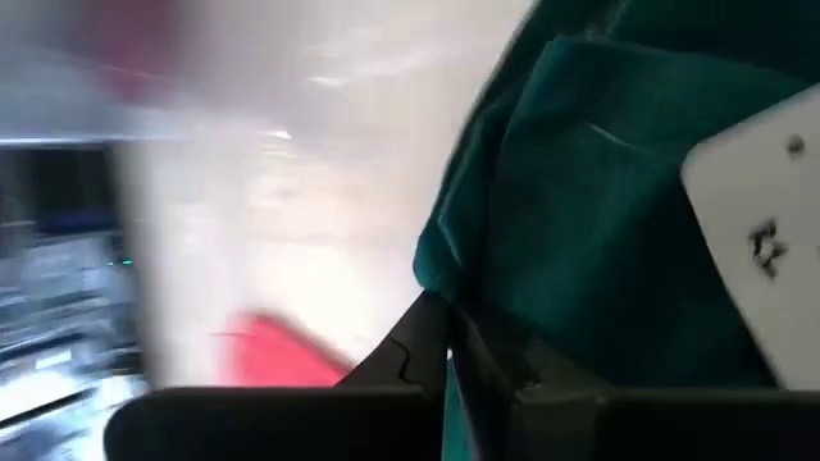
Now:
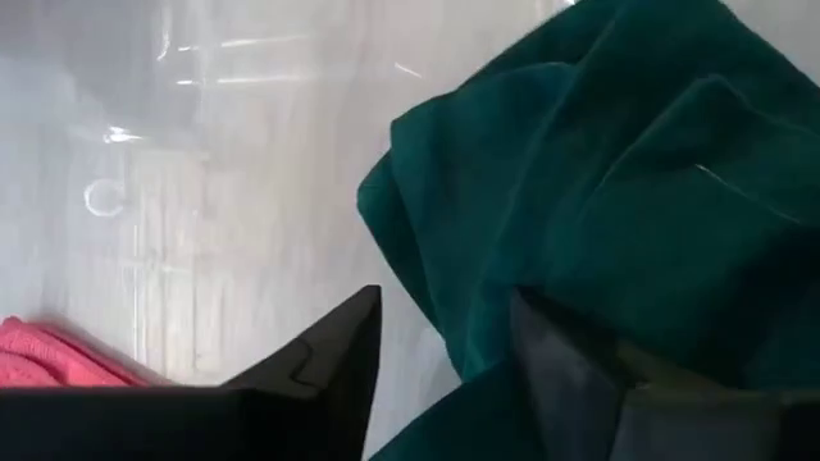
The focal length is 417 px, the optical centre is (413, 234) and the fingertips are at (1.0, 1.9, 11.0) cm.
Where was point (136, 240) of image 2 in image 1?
[301, 225]
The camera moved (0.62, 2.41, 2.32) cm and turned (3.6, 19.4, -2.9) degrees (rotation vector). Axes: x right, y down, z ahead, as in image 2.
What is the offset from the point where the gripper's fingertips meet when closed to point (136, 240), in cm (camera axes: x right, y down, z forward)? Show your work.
Same point in image 1: (301, 225)
Lens distortion: small
Without the rotation = (301, 225) rotated by (-3.6, -19.4, 2.9) degrees = (127, 242)
Shift in x = 127 - 136 = -9 px, too small to triangulate
Estimated depth ~ 19.4 cm
Right of the camera = (x - centre x) * depth / focal length = (136 - 413) * 19.4 / 417 = -12.9 cm
Down from the camera = (y - centre y) * depth / focal length = (240 - 234) * 19.4 / 417 = 0.3 cm
From the fingertips = (right, down, depth) - fingertips = (-12.9, 0.3, 19.4) - (1.0, 1.9, 11.0) = (-13.9, -1.6, 8.4) cm
Is that point where the fingertips would close? no
